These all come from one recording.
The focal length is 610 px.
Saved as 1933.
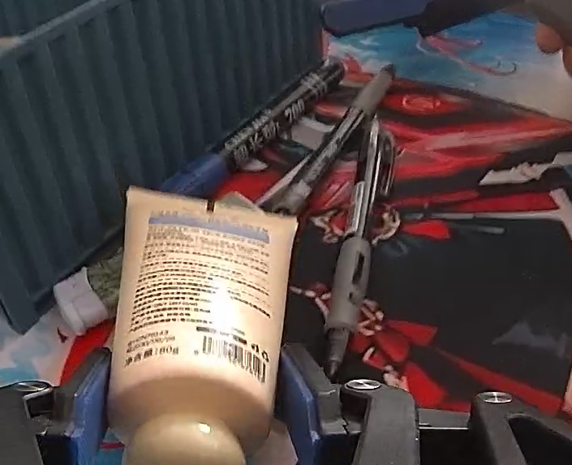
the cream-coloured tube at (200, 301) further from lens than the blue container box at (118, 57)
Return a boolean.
False

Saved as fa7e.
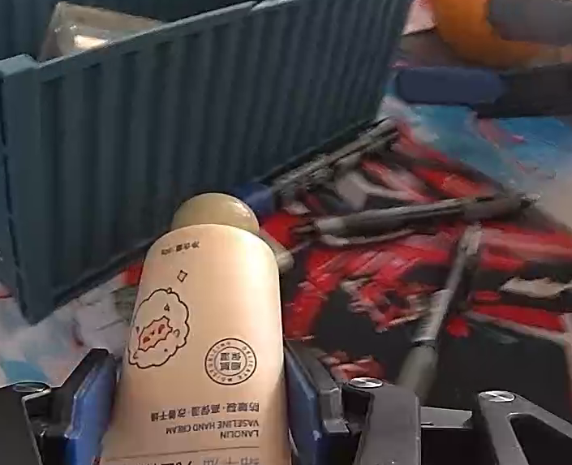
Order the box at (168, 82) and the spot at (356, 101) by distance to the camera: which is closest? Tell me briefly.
The box at (168, 82), by the look of it.

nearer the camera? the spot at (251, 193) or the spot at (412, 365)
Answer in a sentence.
That would be the spot at (412, 365).

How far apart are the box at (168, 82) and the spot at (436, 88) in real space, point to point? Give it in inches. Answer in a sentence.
They're about 6.5 inches apart.

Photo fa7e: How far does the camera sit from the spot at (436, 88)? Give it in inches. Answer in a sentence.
I'd estimate 11.6 inches.

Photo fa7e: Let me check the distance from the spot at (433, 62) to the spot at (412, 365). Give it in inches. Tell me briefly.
~11.1 inches

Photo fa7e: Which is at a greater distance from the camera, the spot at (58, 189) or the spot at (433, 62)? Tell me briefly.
The spot at (433, 62), by depth.

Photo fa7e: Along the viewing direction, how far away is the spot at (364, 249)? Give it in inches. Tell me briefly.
9.9 inches or so.

